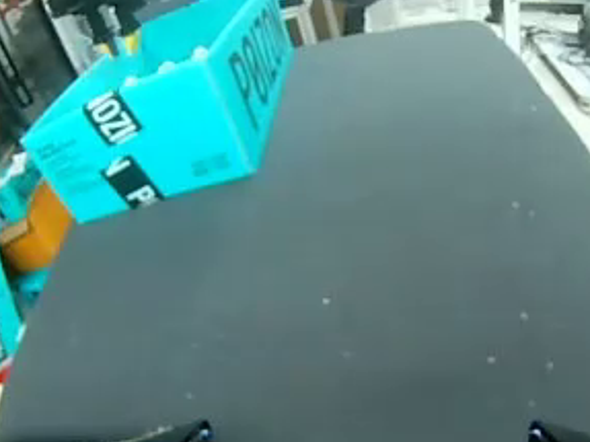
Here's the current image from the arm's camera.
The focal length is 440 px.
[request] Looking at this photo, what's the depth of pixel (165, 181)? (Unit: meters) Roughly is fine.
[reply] about 0.52m
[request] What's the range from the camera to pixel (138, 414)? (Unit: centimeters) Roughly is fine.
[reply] about 32cm
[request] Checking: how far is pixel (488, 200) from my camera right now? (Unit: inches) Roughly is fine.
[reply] about 15in
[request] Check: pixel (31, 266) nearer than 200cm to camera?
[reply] yes
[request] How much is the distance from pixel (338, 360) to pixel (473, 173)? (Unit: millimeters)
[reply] about 233mm
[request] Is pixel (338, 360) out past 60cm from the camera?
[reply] no
